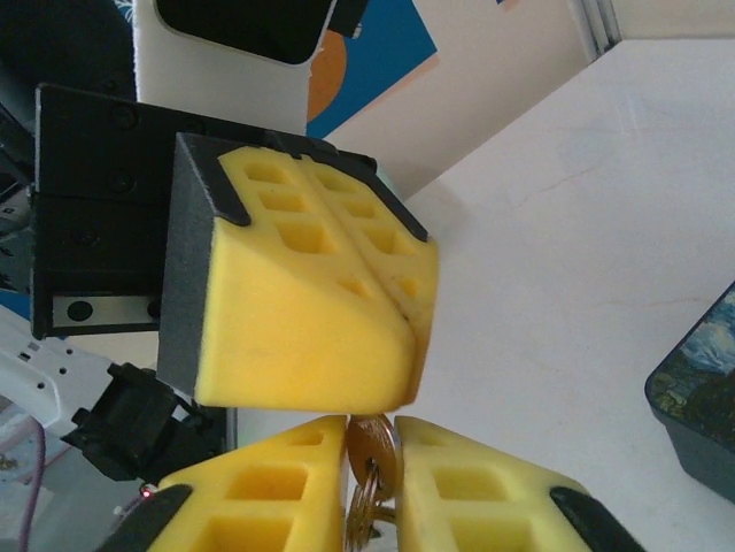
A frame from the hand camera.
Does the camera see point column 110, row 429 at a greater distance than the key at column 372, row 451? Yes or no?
Yes.
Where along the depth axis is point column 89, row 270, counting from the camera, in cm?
~11.6 cm.
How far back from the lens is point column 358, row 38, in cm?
~62.6 cm.
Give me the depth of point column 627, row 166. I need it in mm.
~450 mm.
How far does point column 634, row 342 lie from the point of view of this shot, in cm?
~31.7 cm.
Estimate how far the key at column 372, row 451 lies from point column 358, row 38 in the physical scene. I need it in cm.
~65.3 cm.
